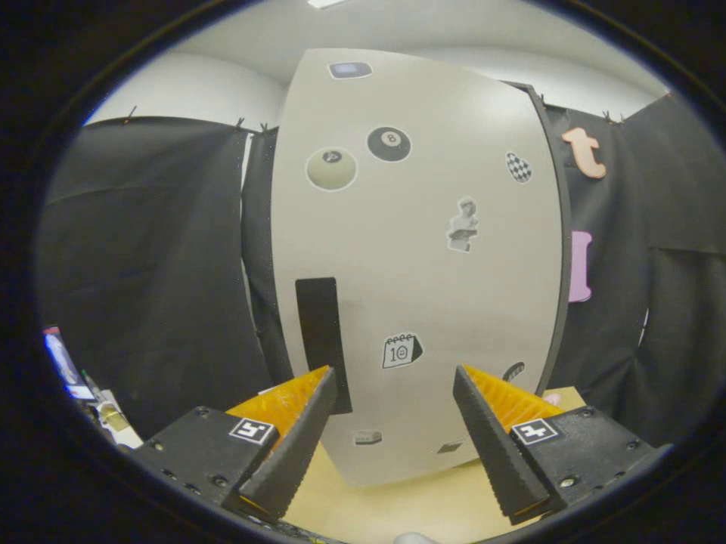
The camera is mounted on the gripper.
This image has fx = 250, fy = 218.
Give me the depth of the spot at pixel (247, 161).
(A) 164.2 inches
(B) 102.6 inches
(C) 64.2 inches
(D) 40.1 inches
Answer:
D
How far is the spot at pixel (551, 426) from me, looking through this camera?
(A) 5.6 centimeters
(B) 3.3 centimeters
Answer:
A
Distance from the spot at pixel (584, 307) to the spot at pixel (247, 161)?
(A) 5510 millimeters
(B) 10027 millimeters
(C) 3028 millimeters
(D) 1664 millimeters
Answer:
D
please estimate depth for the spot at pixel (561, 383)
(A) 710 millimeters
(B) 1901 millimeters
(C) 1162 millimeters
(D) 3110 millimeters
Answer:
A
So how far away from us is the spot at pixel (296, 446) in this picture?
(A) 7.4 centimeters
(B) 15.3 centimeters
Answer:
A
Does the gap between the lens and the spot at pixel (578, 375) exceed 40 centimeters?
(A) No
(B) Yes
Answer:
B
